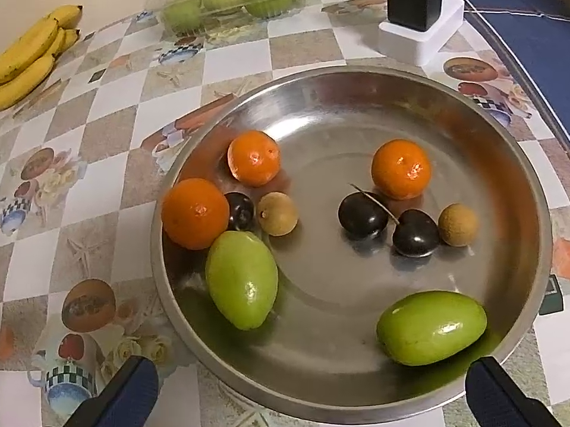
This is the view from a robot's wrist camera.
Estimate the dark round fruit seen at column 362, row 218's real width, not how big it looks in the image. (Unit: cm)
2.5 cm
Could you tell me how far apart the dark round fruit seen at column 362, row 218 and the steel bowl seen at column 315, row 362 really are in cm?
8.4 cm
So how far away from us is the green mango seen at column 424, row 328 in this picture in cm?
16.1 cm
